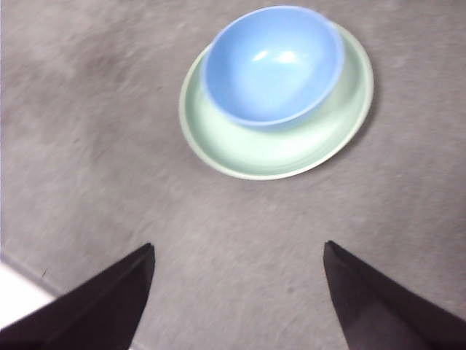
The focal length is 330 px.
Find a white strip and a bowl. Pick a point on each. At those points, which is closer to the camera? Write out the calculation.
White strip: pixel (14, 299), depth ≈ 35.5 cm
Bowl: pixel (273, 61), depth ≈ 39.0 cm
Depths: 35.5 < 39.0
Answer: white strip
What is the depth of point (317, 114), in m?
0.350
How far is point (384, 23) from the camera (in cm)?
37.5
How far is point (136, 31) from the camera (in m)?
0.459
